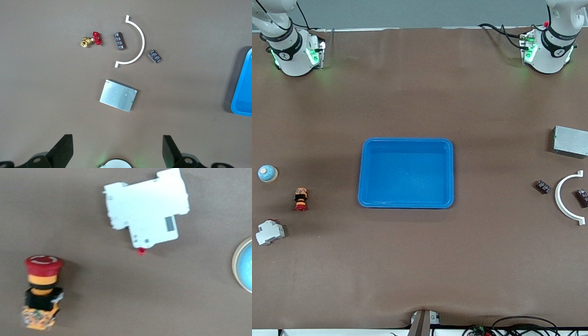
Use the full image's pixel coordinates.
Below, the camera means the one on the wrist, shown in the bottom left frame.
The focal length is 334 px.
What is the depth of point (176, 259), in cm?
36.2
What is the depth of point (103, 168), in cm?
34.9
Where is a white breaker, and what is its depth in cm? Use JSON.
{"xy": [148, 216], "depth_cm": 32.2}
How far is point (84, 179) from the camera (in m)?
0.354
